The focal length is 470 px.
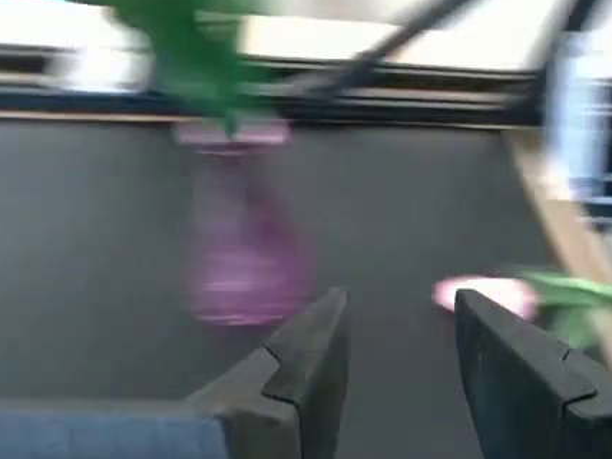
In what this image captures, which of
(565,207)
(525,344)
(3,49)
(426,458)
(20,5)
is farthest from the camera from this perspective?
(20,5)

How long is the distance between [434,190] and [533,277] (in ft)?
0.360

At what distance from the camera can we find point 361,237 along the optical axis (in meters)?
0.360

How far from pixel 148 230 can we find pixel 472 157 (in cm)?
28.5

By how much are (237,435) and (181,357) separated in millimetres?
280

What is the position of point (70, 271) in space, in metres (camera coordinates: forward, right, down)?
(0.334, -0.157, 0.029)

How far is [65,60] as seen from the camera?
0.448 m

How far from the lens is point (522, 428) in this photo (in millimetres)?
68

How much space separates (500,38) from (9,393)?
56.7 centimetres

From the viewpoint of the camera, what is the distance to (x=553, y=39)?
0.397 meters

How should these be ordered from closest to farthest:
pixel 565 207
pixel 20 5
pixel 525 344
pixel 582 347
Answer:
pixel 525 344 < pixel 582 347 < pixel 565 207 < pixel 20 5

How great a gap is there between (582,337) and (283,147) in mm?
285

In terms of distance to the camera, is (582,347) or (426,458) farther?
(582,347)

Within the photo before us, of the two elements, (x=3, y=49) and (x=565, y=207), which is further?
(x=3, y=49)

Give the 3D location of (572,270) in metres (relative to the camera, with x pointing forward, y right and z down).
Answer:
(0.349, 0.214, 0.033)

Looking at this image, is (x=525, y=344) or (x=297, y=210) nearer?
(x=525, y=344)

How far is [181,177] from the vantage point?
38.9 centimetres

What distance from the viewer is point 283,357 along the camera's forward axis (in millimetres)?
71

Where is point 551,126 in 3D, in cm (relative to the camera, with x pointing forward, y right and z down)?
(45.1, 25.2, -10.6)

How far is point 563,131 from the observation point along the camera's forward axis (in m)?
0.450

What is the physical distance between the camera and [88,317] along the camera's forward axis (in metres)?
0.315

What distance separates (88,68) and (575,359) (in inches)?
18.40

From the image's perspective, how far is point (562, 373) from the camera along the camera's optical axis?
0.062m
